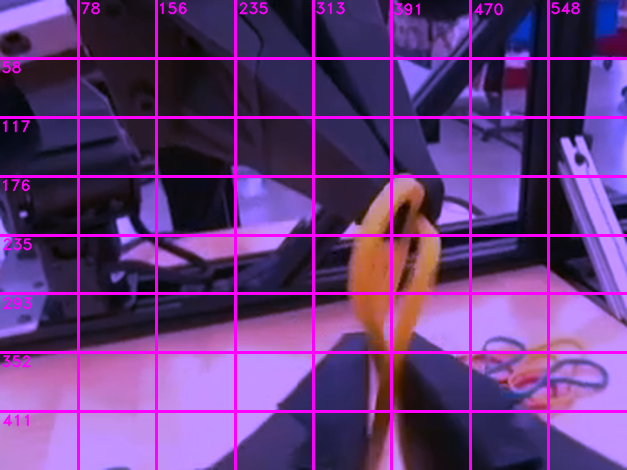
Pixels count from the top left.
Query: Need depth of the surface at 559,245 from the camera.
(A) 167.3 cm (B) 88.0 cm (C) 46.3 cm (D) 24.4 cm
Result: C
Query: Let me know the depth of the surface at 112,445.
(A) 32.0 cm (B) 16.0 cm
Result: A
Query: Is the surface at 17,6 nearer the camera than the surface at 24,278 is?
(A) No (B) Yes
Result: B
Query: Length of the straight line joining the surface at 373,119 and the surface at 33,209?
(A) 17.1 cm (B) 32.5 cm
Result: B
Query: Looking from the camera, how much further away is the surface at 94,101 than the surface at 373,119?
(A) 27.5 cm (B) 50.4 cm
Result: A
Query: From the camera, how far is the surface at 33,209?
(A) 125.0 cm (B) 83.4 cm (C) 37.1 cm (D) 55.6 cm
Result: C
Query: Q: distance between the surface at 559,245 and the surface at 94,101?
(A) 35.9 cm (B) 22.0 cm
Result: A
